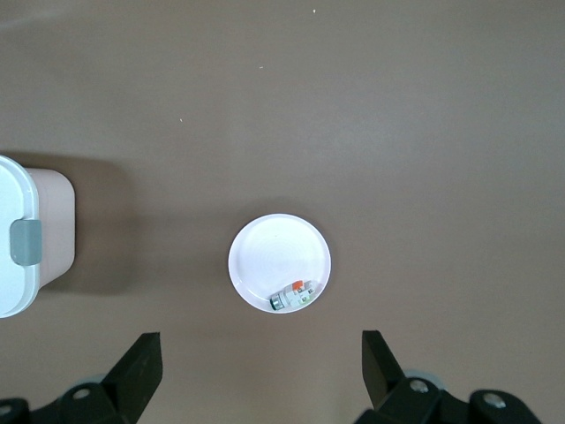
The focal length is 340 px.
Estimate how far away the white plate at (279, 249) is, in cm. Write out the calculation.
Actual size ≈ 18.5 cm
Edge pixels: (229, 263), (330, 263)
Apparent size = 330 - 229 = 101 px
Depth = focal length * actual size / apparent size = 340 * 18.5 / 101 = 62.3 cm
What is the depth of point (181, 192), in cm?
62.1
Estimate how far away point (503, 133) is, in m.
0.598
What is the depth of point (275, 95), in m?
0.597
